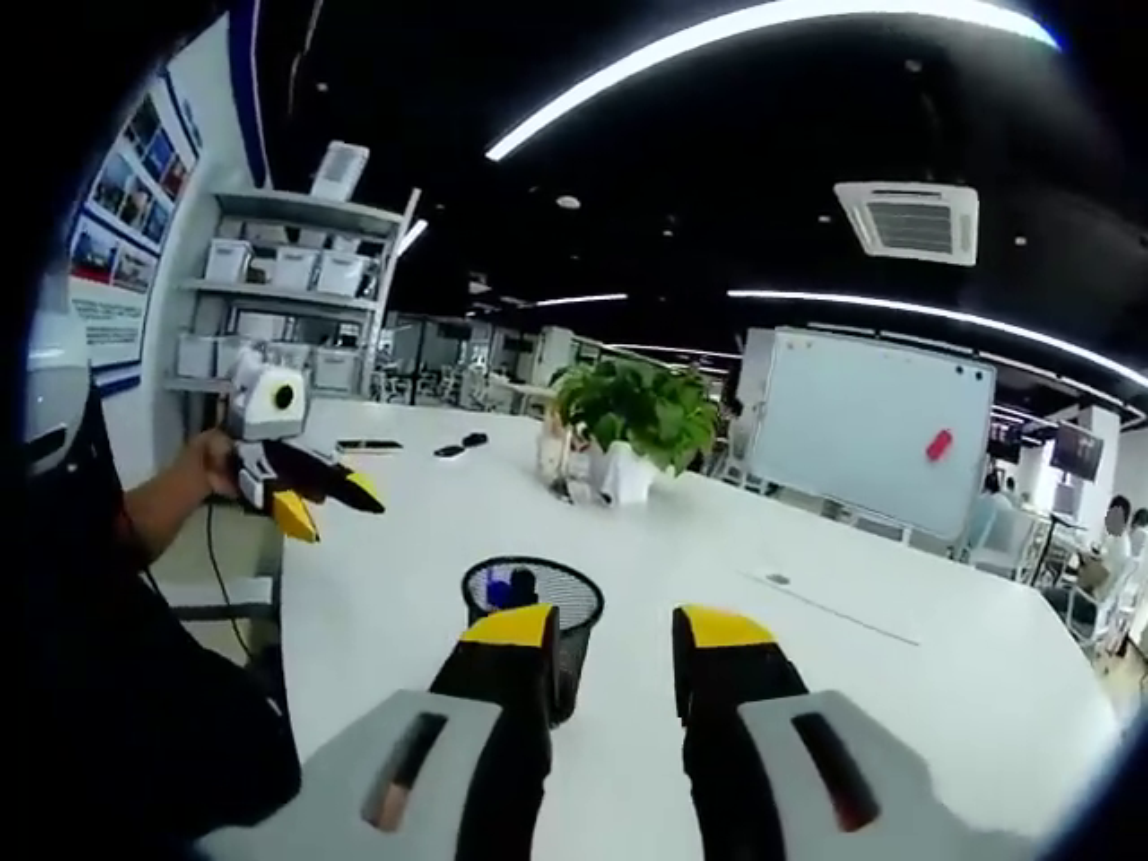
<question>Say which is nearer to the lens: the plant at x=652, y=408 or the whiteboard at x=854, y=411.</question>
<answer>plant</answer>
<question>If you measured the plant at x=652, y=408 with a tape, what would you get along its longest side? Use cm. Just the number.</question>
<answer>35.7</answer>
